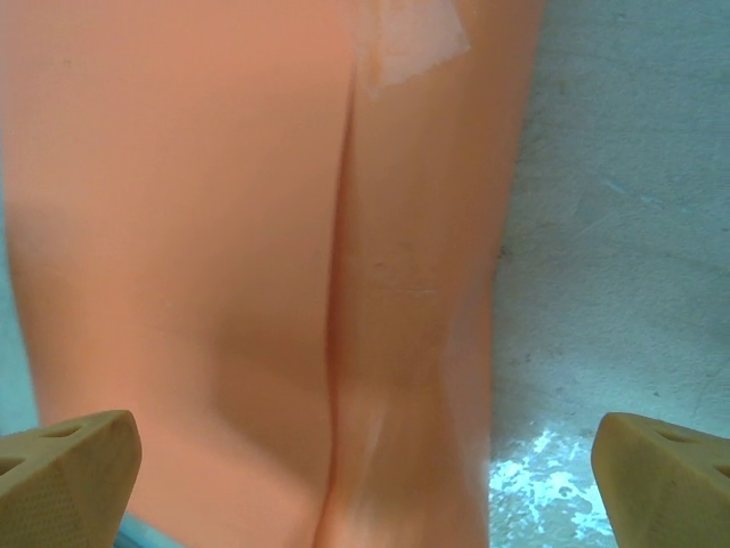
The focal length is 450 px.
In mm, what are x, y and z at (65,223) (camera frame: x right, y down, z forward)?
(-89, -14, 133)

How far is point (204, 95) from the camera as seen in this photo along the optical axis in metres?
0.11

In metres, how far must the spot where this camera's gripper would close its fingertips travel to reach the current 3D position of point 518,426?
0.07

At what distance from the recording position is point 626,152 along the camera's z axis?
0.395ft

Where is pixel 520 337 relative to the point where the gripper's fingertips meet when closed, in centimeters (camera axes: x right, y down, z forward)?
(4.9, -1.3, 4.6)

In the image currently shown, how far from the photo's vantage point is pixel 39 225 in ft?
0.45

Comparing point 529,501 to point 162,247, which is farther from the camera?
point 529,501

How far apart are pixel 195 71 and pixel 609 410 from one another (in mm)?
144

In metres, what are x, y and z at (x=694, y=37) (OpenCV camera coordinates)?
(0.082, -0.058, 0.111)

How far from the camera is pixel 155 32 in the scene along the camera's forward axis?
109 mm

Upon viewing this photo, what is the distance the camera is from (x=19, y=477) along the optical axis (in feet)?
0.22

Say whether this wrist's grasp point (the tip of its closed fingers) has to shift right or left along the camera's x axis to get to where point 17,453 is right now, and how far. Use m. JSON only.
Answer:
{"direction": "left", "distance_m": 0.058}

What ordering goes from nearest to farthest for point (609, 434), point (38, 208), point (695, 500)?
point (695, 500) < point (609, 434) < point (38, 208)

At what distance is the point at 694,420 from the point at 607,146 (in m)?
0.08

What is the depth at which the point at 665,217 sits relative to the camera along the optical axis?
0.385 feet

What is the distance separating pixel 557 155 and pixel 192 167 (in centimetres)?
10.0

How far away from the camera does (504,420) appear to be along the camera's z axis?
0.14 m

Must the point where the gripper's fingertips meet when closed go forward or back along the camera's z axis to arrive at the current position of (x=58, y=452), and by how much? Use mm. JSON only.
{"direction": "back", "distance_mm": 20}

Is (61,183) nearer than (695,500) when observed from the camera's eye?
No

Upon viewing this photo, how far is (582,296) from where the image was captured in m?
0.13

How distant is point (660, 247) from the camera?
0.390 feet

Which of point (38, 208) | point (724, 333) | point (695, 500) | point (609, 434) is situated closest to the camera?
point (695, 500)

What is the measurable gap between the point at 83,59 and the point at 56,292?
0.233 feet

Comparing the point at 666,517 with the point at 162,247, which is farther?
the point at 162,247

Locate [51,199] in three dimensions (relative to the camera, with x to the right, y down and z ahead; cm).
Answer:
(-9.3, -2.2, 13.4)

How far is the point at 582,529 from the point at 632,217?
0.310 feet

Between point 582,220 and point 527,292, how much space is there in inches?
1.02
